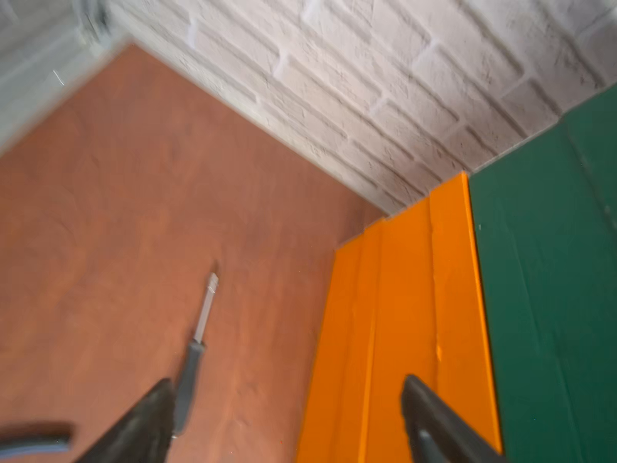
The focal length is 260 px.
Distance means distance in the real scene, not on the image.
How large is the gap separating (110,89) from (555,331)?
55.2 centimetres

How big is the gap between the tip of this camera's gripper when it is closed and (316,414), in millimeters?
272

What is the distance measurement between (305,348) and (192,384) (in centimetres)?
15.9

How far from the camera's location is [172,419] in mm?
87

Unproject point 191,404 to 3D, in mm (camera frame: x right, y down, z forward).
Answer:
(-132, 182, 279)

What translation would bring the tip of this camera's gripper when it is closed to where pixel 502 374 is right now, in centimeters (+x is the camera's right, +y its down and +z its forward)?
(14.1, 4.2, 9.5)

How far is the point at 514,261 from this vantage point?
0.717 feet

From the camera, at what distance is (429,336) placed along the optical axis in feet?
0.81

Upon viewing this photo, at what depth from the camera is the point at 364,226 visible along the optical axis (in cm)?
54.4

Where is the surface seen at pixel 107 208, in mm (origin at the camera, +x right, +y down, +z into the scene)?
(-252, -26, 306)

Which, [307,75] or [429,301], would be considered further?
[307,75]

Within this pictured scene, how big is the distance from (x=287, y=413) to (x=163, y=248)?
0.26 meters

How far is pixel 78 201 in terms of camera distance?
0.29 metres

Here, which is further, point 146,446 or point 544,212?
point 544,212

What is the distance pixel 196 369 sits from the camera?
0.28m

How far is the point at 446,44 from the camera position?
389 millimetres

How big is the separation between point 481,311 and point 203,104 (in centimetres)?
47.7

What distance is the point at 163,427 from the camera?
0.08 metres

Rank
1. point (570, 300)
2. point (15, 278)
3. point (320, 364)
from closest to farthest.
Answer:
1. point (570, 300)
2. point (15, 278)
3. point (320, 364)

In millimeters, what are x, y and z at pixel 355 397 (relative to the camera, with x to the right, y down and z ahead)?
(48, 165, 275)

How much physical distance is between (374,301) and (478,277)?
116mm

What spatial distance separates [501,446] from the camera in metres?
0.17

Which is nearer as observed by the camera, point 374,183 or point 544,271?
point 544,271

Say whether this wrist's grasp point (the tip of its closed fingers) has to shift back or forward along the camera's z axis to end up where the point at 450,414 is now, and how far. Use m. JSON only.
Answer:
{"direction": "back", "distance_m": 0.019}

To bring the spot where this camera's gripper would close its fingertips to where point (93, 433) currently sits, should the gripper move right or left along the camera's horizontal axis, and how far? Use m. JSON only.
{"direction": "left", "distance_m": 0.199}

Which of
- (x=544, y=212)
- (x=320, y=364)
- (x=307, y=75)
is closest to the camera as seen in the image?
(x=544, y=212)

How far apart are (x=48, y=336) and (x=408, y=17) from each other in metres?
0.56
